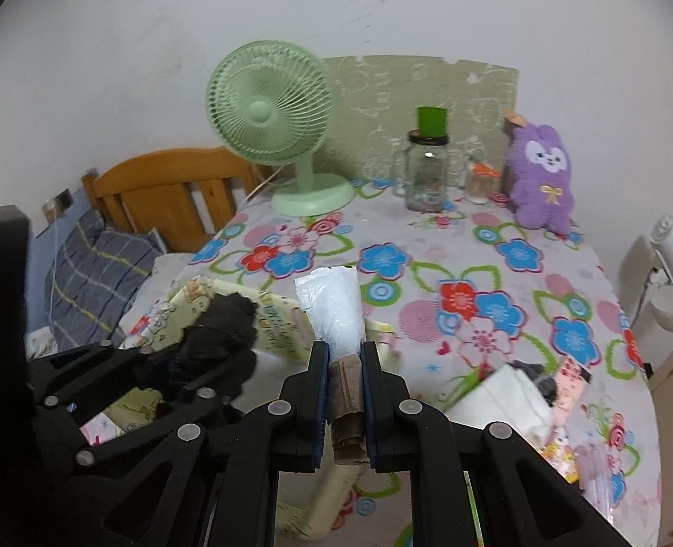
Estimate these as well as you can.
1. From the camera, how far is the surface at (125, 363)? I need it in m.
The surface at (125, 363) sits about 0.113 metres away.
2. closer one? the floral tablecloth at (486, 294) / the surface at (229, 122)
Closer: the floral tablecloth at (486, 294)
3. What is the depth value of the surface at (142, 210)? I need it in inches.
Looks like 34.4 inches.
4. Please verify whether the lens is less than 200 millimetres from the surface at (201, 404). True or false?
True.
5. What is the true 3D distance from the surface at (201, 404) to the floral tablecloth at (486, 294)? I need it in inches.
Roughly 13.5 inches in a straight line.
